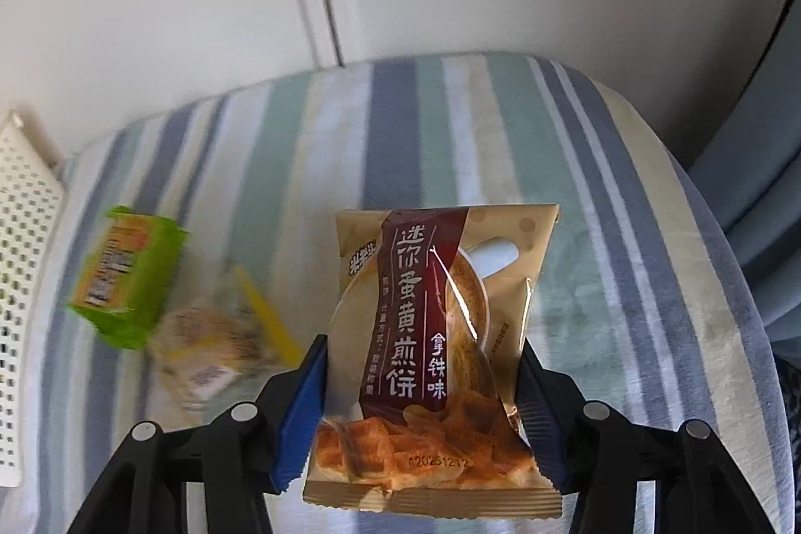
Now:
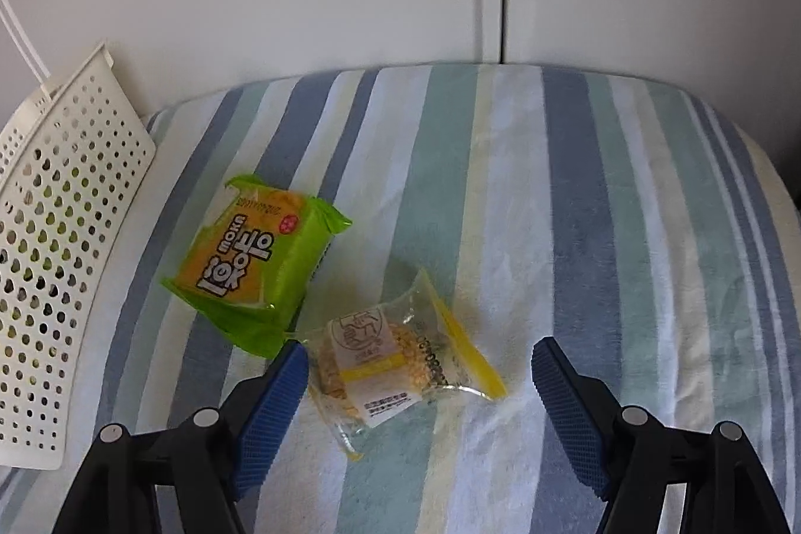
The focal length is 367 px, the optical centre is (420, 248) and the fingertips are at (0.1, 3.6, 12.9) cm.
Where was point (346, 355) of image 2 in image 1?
[176, 340]
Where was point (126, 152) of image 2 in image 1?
[39, 200]
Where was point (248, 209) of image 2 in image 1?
[117, 234]
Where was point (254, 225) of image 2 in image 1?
[122, 246]
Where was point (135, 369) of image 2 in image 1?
[60, 383]
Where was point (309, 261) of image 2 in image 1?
[161, 269]
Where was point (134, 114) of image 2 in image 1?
[45, 165]
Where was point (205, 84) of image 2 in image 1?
[102, 128]
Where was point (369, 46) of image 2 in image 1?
[221, 74]
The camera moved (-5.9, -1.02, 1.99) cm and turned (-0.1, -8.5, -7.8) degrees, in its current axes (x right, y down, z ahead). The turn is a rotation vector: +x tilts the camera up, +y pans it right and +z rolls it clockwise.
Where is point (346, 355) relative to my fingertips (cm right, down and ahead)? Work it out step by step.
Match in image 1: (176, 340)
Lens distortion: too large to triangulate
Depth by eye ≈ 11.3 cm
Right of the camera ≈ -2.4 cm
Down from the camera ≈ 3.5 cm
From the fingertips = (right, down, depth) - fingertips = (-2.4, 3.5, 11.3) - (0.1, 3.6, 12.9) = (-2.5, -0.1, -1.6) cm
Would the fingertips close on that exact spot? maybe
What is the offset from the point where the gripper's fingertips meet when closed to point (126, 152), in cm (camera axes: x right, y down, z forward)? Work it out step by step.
Match in image 1: (39, 200)
Lens distortion: too large to triangulate
Depth by eye ≈ 18.1 cm
Right of the camera ≈ -19.8 cm
Down from the camera ≈ -6.4 cm
From the fingertips = (right, down, depth) - fingertips = (-19.8, -6.4, 18.1) - (0.1, 3.6, 12.9) = (-19.9, -10.0, 5.2) cm
Would the fingertips close on that exact spot? no
